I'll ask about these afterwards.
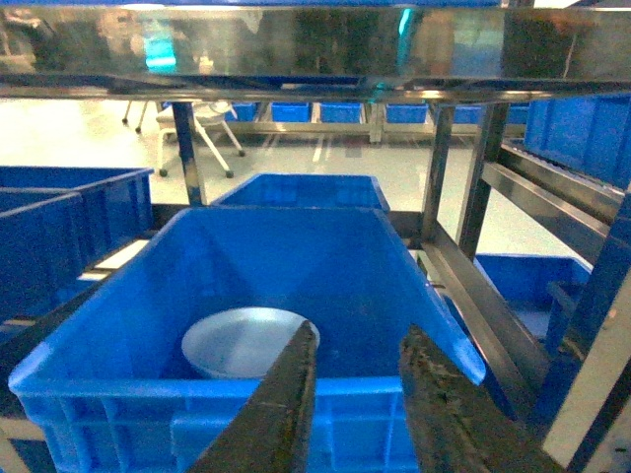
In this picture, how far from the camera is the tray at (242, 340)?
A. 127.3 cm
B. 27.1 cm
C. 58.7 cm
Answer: C. 58.7 cm
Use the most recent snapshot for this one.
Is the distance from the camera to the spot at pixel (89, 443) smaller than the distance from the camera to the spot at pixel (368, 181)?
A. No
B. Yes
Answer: B. Yes
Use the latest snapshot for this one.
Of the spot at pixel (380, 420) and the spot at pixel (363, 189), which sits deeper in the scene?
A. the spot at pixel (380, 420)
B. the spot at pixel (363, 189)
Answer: B. the spot at pixel (363, 189)
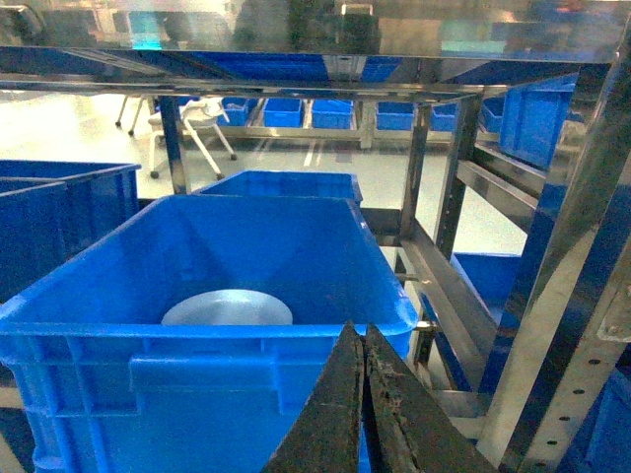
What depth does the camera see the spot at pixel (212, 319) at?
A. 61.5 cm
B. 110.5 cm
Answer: A. 61.5 cm
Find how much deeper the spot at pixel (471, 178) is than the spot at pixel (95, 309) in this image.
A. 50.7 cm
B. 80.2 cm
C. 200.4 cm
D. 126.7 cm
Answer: A. 50.7 cm
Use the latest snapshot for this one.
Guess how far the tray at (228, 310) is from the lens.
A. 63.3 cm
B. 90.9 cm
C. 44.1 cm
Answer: A. 63.3 cm
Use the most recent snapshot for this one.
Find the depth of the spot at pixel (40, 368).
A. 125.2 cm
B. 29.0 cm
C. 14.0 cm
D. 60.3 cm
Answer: B. 29.0 cm
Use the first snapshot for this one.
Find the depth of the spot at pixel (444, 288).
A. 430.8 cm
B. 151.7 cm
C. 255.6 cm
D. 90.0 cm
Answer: D. 90.0 cm
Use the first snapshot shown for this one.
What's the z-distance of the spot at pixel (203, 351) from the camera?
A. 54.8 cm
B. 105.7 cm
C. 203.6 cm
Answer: A. 54.8 cm
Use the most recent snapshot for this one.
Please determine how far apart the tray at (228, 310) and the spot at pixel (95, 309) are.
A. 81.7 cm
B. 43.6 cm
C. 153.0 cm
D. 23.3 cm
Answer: D. 23.3 cm
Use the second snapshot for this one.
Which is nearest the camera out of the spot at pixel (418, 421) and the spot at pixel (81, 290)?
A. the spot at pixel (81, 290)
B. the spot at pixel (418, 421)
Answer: B. the spot at pixel (418, 421)
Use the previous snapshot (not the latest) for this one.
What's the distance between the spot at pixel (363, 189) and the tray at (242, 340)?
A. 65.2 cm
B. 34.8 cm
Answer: A. 65.2 cm
